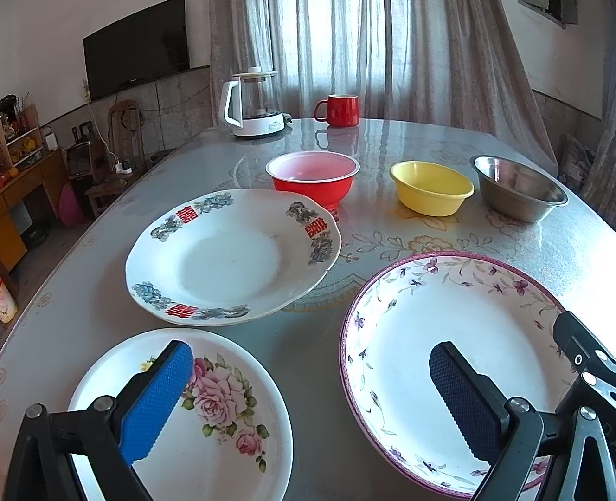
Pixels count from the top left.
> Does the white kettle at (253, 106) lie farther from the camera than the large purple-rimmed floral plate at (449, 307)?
Yes
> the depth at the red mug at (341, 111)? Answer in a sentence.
The depth is 695 mm.
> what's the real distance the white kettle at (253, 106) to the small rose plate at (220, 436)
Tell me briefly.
672 mm or so.
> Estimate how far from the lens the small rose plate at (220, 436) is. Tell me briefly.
About 140 mm.
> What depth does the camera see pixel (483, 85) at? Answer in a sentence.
Its depth is about 1336 mm.
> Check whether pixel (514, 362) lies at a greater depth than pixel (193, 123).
No
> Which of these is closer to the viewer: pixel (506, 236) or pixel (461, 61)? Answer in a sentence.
Pixel (506, 236) is in front.
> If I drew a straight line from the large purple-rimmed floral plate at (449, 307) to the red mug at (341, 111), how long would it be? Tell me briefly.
Approximately 637 mm.
